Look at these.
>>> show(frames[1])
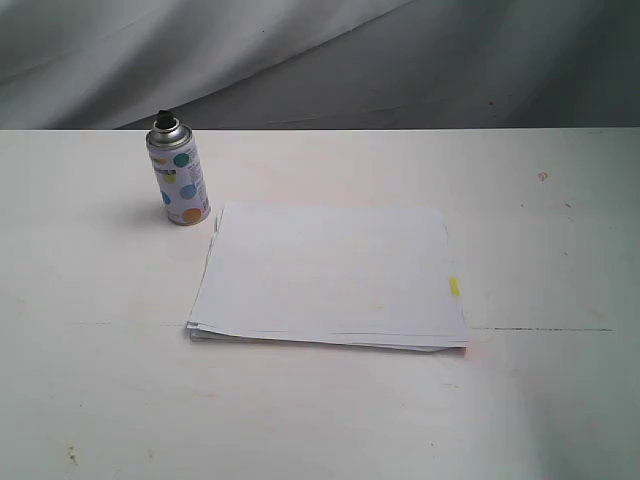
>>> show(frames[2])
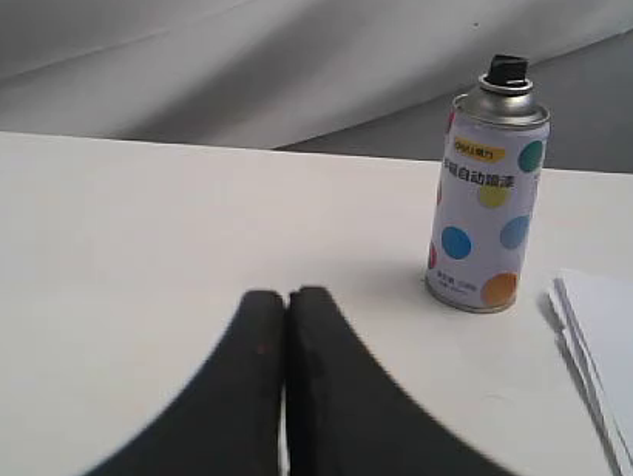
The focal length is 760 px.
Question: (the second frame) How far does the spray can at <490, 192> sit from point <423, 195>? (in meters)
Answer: 0.192 meters.

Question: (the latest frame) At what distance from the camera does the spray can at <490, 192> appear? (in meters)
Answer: 0.459 meters.

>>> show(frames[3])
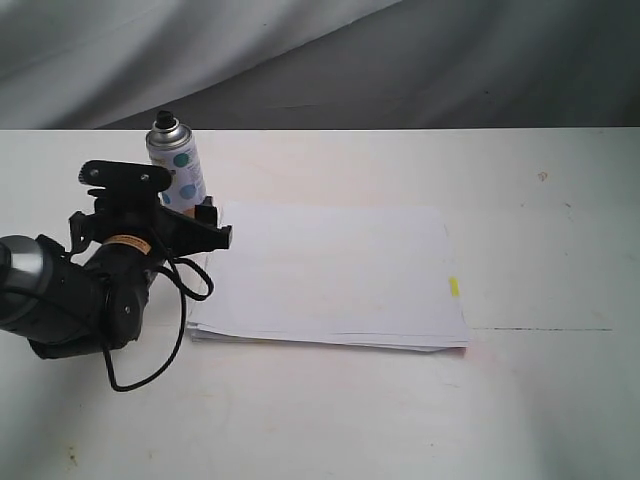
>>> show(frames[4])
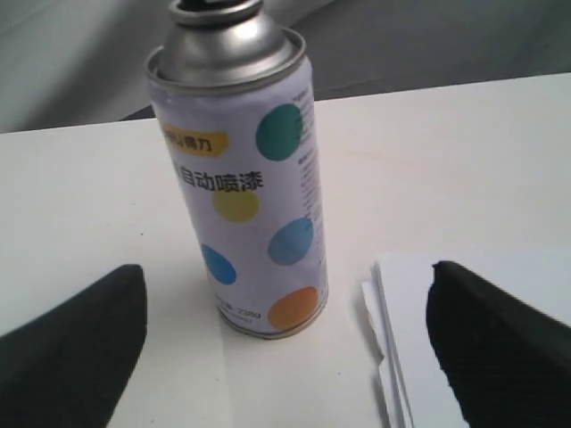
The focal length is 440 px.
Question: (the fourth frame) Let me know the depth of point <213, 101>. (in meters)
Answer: 0.134 meters.

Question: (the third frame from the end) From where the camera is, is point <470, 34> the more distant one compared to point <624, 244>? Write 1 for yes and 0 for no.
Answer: 1

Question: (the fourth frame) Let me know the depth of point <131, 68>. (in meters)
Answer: 0.620 meters.

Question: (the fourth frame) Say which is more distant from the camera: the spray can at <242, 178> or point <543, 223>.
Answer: Point <543, 223>.

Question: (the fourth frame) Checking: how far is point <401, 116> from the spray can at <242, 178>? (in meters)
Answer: 0.250 meters.

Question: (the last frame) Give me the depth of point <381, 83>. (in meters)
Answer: 0.688 meters.

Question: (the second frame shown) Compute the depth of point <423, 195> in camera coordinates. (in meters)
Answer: 0.651 meters.

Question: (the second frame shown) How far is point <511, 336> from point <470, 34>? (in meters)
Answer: 0.528 meters.

